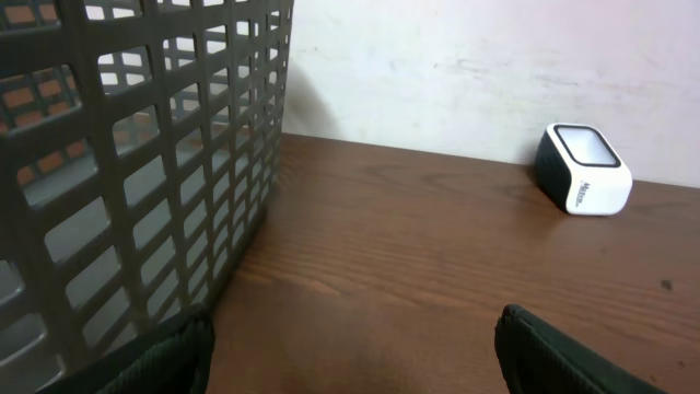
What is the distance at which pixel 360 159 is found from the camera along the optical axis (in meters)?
0.57

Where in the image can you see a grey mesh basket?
[143, 164]

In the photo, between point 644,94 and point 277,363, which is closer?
point 277,363

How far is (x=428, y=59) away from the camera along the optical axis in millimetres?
539

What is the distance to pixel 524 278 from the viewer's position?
1.188 feet

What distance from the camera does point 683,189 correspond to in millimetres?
574

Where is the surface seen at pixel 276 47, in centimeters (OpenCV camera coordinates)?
(-6.4, -12.5, 29.5)

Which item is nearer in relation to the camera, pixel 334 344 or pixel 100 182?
pixel 100 182

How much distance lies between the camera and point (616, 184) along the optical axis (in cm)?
45.6

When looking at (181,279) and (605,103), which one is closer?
(181,279)

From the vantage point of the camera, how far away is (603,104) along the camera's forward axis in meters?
0.54

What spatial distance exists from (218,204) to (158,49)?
0.12 metres

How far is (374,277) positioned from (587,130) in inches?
15.84

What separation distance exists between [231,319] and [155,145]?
0.19 metres

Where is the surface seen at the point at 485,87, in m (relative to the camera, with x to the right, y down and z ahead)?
(0.205, -0.172, 0.550)

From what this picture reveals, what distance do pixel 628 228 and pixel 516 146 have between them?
20.1 centimetres

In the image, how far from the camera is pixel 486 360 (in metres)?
0.28

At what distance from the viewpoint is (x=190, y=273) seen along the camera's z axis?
218 mm
